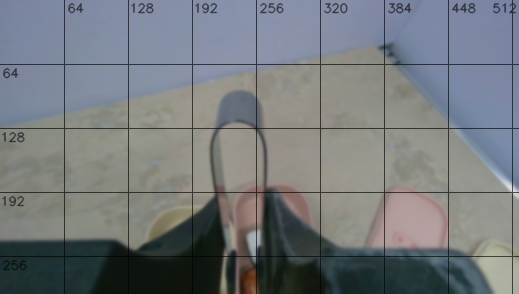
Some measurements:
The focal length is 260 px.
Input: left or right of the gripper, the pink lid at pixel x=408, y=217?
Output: right
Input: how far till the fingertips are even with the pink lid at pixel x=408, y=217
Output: 10.6 centimeters
